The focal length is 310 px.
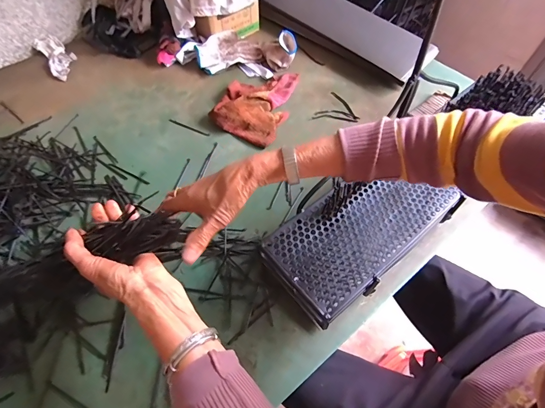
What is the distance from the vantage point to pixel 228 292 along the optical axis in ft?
1.65

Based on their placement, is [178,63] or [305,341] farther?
[178,63]

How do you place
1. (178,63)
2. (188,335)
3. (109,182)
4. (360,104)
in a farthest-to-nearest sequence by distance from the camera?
(178,63) > (360,104) > (109,182) > (188,335)

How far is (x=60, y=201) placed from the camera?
0.60 metres

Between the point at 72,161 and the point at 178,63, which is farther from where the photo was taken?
the point at 178,63

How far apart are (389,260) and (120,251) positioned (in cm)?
35.1

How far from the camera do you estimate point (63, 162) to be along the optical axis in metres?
0.64

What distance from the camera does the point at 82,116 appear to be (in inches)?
28.69

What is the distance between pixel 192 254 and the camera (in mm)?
358

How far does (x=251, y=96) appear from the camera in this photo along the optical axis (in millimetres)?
720

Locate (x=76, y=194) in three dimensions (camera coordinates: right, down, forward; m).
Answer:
(-0.384, -0.019, 0.609)

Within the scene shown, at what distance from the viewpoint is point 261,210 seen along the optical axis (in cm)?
59.1

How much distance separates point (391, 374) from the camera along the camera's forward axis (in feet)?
1.71

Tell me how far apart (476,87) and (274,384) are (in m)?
0.62

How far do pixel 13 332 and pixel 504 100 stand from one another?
903 mm

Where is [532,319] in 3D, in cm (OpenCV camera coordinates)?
(41.3, 18.4, 49.4)

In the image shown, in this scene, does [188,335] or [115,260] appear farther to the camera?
[115,260]

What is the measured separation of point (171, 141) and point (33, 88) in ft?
1.34

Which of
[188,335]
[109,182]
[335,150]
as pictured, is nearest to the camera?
[188,335]

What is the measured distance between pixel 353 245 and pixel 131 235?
30.5 centimetres

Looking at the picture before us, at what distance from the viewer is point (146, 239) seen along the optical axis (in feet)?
1.28

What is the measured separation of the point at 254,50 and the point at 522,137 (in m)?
0.73

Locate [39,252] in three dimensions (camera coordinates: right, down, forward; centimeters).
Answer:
(-39.9, 8.3, 53.4)
